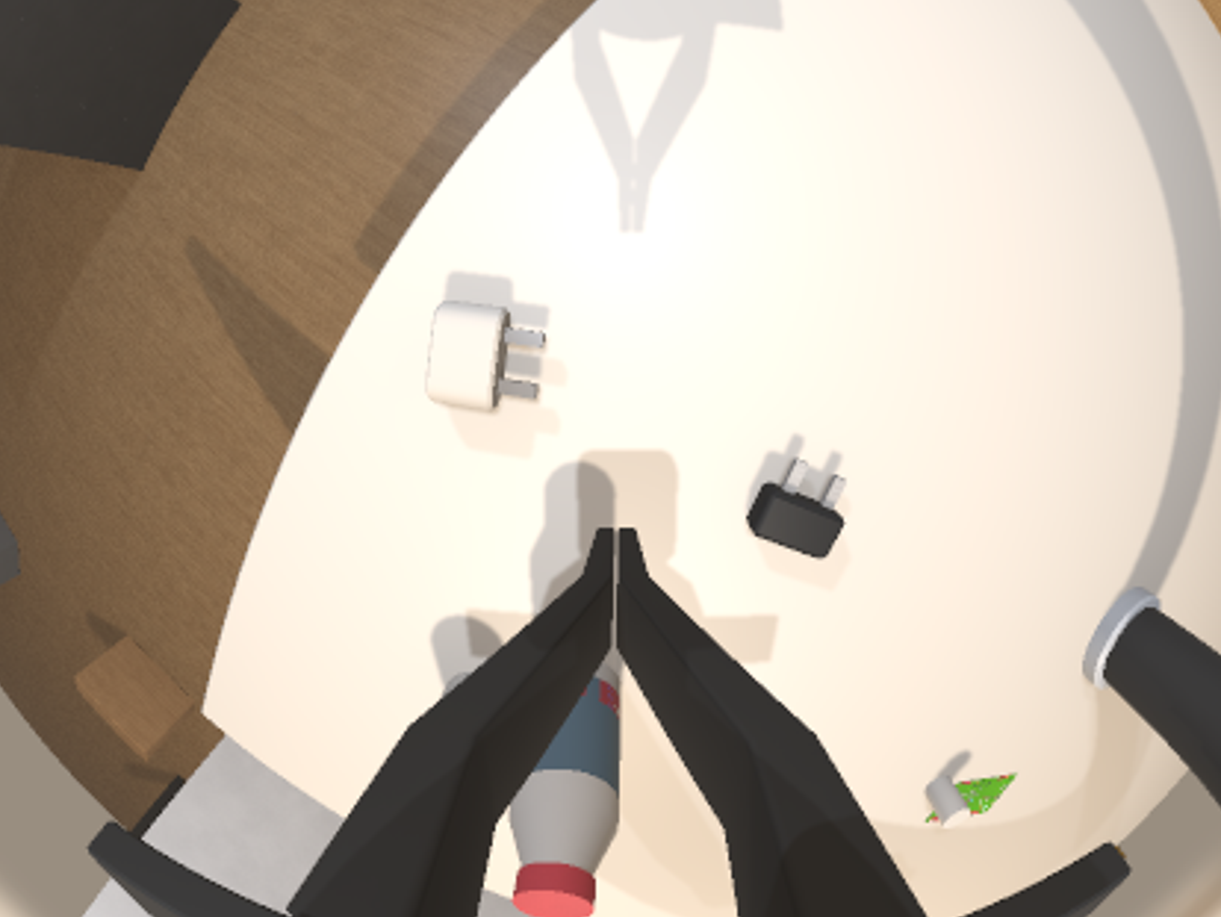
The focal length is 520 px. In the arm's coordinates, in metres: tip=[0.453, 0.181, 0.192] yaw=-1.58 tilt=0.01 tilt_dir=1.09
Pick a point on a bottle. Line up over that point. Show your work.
Bottle: pixel (570, 809)
Going straight down, the gripper lands at: (620, 448)
Offset right in the image: about -0.016 m
Offset up in the image: about -0.118 m
Image right, in the arm's axes = (cos(yaw), sin(yaw)) = (cos(-1.58), sin(-1.58)) = (-0.009, -1.000)
Image up, in the arm's axes = (-sin(yaw), cos(yaw)) = (1.000, -0.009)
Move = offset right * image right + offset up * image up = -0.016 * (-0.009, -1.000) + (-0.118) * (1.000, -0.009) = (-0.118, 0.017) m
Target = tip + move = (0.453, 0.181) + (-0.118, 0.017) = (0.335, 0.198) m
Distance to move = sqrt((-0.118)^2 + 0.017^2) = 0.119 m
Lined up before moving (within 0.02 m)? 0.119 >= 0.02, so no
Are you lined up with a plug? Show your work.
Plug: pixel (476, 355)
Going straight down, the gripper lands at: (620, 448)
Offset right in the image: about -0.059 m
Offset up in the image: about 0.042 m
Image right, in the arm's axes = (cos(yaw), sin(yaw)) = (cos(-1.58), sin(-1.58)) = (-0.009, -1.000)
Image up, in the arm's axes = (-sin(yaw), cos(yaw)) = (1.000, -0.009)
Move = offset right * image right + offset up * image up = -0.059 * (-0.009, -1.000) + 0.042 * (1.000, -0.009) = (0.043, 0.059) m
Target = tip + move = (0.453, 0.181) + (0.043, 0.059) = (0.496, 0.240) m
Distance to move = sqrt(0.043^2 + 0.059^2) = 0.073 m
Lined up (within 0.02 m)? 0.073 >= 0.02, so no
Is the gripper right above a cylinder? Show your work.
Cylinder: pixel (948, 803)
Going straight down, the gripper lands at: (620, 448)
Offset right in the image: about 0.253 m
Offset up in the image: about -0.270 m
Image right, in the arm's axes = (cos(yaw), sin(yaw)) = (cos(-1.58), sin(-1.58)) = (-0.009, -1.000)
Image up, in the arm's axes = (-sin(yaw), cos(yaw)) = (1.000, -0.009)
Move = offset right * image right + offset up * image up = 0.253 * (-0.009, -1.000) + (-0.270) * (1.000, -0.009) = (-0.272, -0.251) m
Target = tip + move = (0.453, 0.181) + (-0.272, -0.251) = (0.181, -0.070) m
Distance to move = sqrt((-0.272)^2 + (-0.251)^2) = 0.370 m
Lined up (within 0.02 m)? 0.370 >= 0.02, so no
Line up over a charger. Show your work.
Charger: pixel (797, 514)
Going straight down, the gripper lands at: (620, 448)
Offset right in the image: about 0.079 m
Offset up in the image: about -0.024 m
Image right, in the arm's axes = (cos(yaw), sin(yaw)) = (cos(-1.58), sin(-1.58)) = (-0.009, -1.000)
Image up, in the arm's axes = (-sin(yaw), cos(yaw)) = (1.000, -0.009)
Move = offset right * image right + offset up * image up = 0.079 * (-0.009, -1.000) + (-0.024) * (1.000, -0.009) = (-0.025, -0.079) m
Target = tip + move = (0.453, 0.181) + (-0.025, -0.079) = (0.428, 0.102) m
Distance to move = sqrt((-0.025)^2 + (-0.079)^2) = 0.083 m
Lined up before moving (within 0.02 m)? 0.083 >= 0.02, so no
